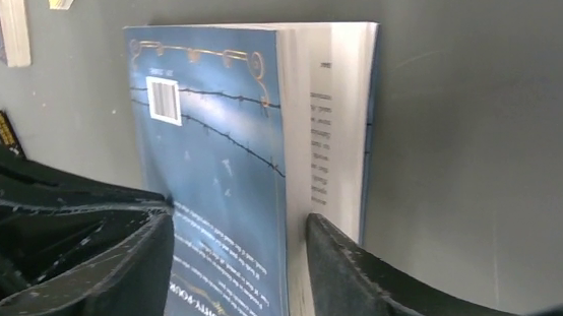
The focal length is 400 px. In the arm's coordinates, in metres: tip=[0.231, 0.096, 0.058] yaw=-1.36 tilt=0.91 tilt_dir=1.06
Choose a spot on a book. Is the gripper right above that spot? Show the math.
Book: at (252, 116)
Going straight down, the gripper lands at: (262, 211)
Error right in the image ≈ -0.005 m
Error up in the image ≈ 0.037 m
Image right, in the arm's axes = (cos(yaw), sin(yaw)) = (cos(-1.36), sin(-1.36)) = (0.209, -0.978)
Image up, in the arm's axes = (-sin(yaw), cos(yaw)) = (0.978, 0.209)
Move = error right * image right + error up * image up = -0.005 * (0.209, -0.978) + 0.037 * (0.978, 0.209) = (0.035, 0.013) m
Target = tip + move = (0.231, 0.096) + (0.035, 0.013) = (0.266, 0.109) m
Length of the move = sqrt(0.035^2 + 0.013^2) = 0.037 m
Lined up (within 0.02 m)? 0.037 >= 0.02, so no
